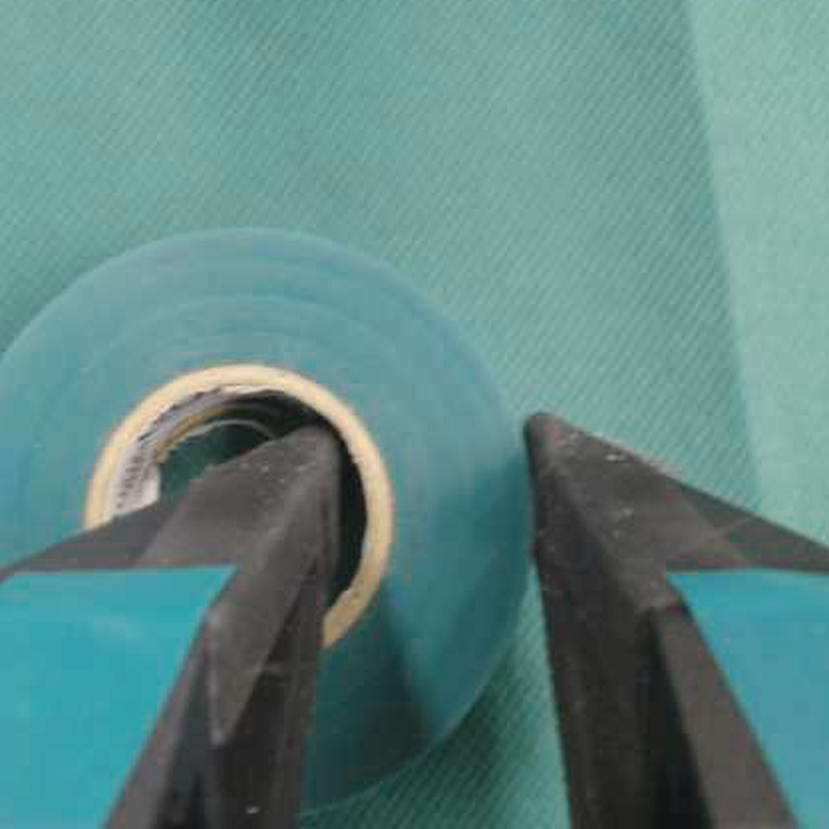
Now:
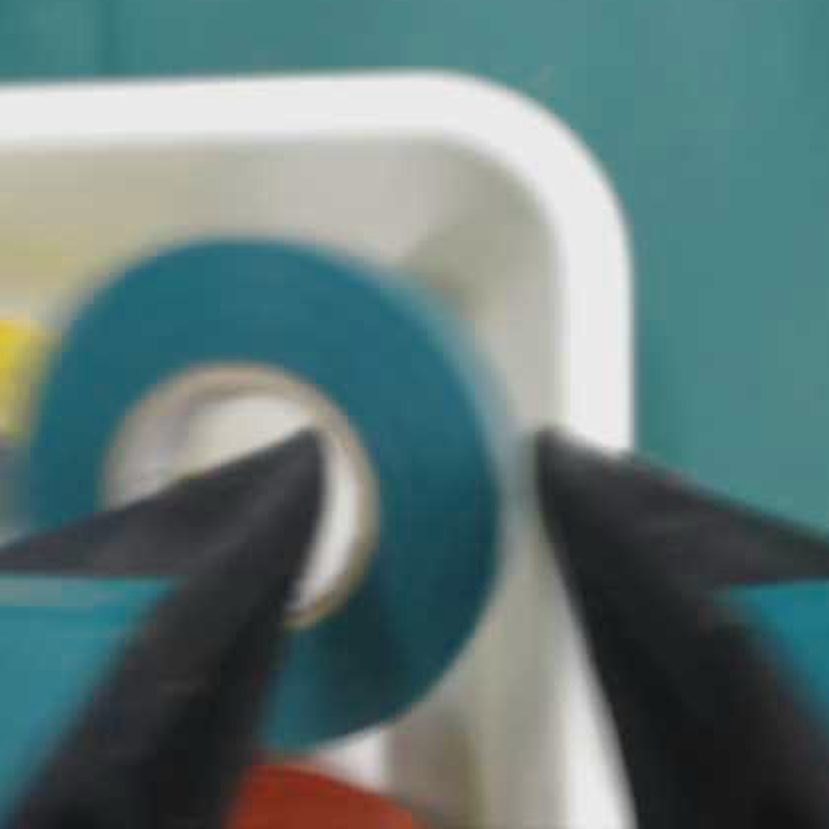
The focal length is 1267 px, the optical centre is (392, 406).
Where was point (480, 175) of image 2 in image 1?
out of view
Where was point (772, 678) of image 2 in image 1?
on the gripper
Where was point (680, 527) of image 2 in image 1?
on the gripper
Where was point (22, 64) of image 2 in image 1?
out of view
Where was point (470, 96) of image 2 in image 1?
out of view
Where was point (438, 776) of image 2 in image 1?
out of view
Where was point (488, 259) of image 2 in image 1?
out of view
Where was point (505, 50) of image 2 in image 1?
out of view
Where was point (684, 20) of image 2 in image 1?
out of view
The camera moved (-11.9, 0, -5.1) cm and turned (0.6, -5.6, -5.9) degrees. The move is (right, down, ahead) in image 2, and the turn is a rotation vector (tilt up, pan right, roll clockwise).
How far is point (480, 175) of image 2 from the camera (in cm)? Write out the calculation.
In image 1: out of view, so can't triangulate
Estimated depth ≈ 19.5 cm
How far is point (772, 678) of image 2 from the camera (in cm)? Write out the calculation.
In image 1: it moves with the camera, so can't triangulate
Estimated depth ≈ 9.8 cm
